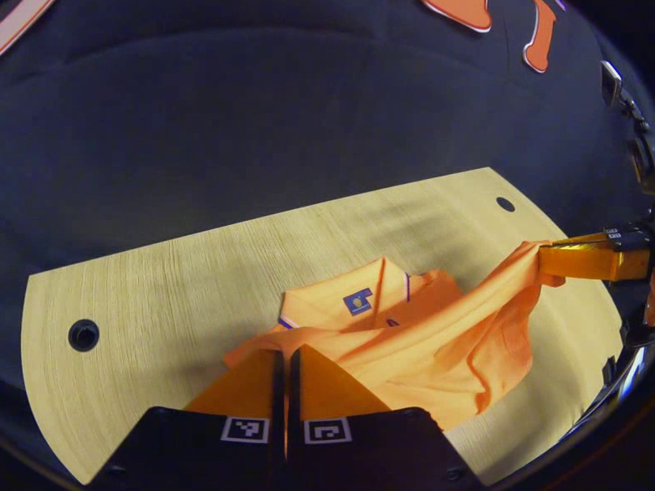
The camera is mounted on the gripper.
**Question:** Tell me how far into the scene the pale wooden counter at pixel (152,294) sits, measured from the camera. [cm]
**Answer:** 29.6cm

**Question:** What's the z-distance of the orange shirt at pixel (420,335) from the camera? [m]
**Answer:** 0.190m

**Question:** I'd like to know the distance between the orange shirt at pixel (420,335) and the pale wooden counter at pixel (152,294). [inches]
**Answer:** 12.6in

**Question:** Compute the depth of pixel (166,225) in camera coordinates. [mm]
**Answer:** 324mm

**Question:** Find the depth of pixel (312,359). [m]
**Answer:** 0.126m

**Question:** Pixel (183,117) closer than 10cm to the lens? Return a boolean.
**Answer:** false

